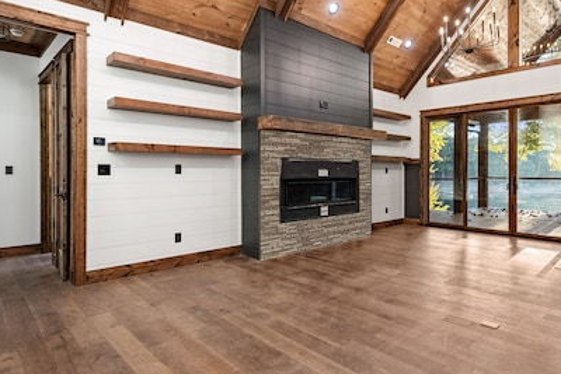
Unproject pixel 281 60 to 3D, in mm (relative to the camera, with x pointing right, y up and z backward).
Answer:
(50, 1815, -5183)

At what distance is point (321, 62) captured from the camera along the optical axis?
18.9 ft

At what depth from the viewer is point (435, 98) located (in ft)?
23.9

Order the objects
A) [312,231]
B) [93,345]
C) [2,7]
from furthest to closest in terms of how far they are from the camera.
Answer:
1. [312,231]
2. [2,7]
3. [93,345]

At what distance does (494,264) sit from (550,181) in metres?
2.68

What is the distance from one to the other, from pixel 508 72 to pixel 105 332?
23.3 ft

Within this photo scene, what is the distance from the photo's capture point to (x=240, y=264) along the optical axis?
4834 millimetres

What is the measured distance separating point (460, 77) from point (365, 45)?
7.13ft

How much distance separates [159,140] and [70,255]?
5.19 ft

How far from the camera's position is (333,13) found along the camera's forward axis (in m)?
5.67

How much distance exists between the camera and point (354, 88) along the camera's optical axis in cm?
625

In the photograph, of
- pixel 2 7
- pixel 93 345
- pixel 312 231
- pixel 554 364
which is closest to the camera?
pixel 554 364

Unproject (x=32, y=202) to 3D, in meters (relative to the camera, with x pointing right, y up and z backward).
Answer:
(-3.55, -0.21, -5.88)

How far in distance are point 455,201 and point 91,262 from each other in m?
6.40

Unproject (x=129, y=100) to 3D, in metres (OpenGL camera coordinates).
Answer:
(-1.62, 0.97, -4.25)

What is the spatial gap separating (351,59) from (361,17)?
27.6 inches

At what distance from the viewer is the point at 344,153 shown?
233 inches

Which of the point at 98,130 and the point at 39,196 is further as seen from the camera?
the point at 39,196

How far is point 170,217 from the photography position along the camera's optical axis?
4801 mm

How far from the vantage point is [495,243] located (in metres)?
5.57

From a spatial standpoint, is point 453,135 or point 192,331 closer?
point 192,331

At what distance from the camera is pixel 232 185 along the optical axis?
17.5 feet

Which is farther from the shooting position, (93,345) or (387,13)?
(387,13)
